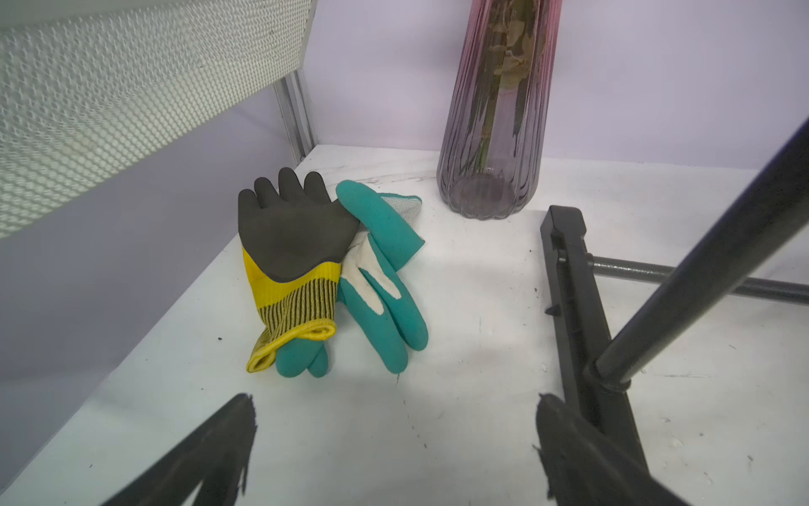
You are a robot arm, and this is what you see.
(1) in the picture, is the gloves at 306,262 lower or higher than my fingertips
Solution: Higher.
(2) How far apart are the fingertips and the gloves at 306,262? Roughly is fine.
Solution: 6 inches.
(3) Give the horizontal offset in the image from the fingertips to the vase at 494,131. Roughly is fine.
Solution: Right by 3 inches.
